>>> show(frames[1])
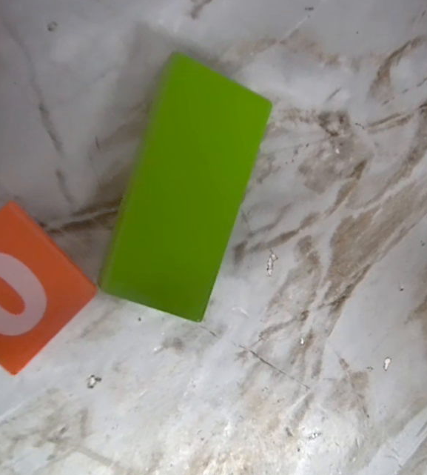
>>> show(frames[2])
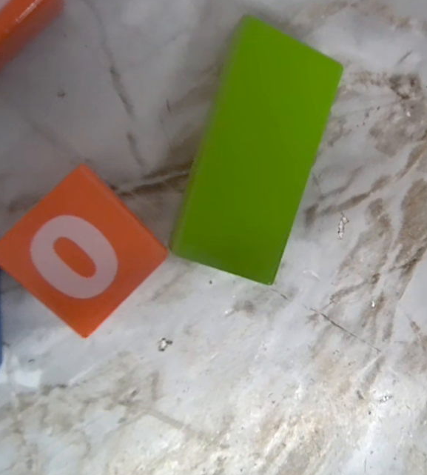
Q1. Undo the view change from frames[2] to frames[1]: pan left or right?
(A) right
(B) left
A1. B

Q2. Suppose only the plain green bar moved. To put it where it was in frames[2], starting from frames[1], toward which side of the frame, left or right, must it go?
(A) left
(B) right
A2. B

